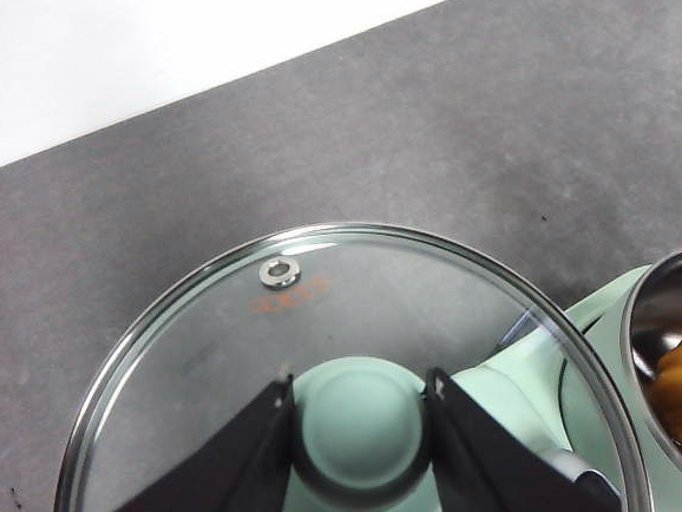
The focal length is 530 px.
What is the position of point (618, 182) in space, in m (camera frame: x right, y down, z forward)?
(0.262, -0.070, 0.500)

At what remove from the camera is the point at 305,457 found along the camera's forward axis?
104 millimetres

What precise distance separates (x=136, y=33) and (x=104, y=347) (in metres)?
0.253

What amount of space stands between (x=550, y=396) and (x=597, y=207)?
0.220m

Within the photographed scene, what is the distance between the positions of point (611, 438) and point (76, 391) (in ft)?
1.178

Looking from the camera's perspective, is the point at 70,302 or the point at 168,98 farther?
the point at 168,98

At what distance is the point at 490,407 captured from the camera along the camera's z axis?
29.9 cm

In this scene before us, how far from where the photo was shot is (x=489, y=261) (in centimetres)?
17.5

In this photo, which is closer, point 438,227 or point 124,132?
point 438,227

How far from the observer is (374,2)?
567 mm

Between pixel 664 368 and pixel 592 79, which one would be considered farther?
pixel 592 79

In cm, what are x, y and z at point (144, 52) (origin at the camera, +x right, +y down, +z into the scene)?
(-16.7, -17.3, 46.6)

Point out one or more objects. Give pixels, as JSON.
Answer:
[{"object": "glass lid", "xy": [327, 330]}]

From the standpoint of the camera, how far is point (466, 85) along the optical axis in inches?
21.87

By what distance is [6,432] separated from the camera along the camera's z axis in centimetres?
37.3

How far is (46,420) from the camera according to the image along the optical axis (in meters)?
0.378

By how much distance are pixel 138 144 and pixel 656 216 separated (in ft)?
1.568

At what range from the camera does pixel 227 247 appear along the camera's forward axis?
1.479 ft
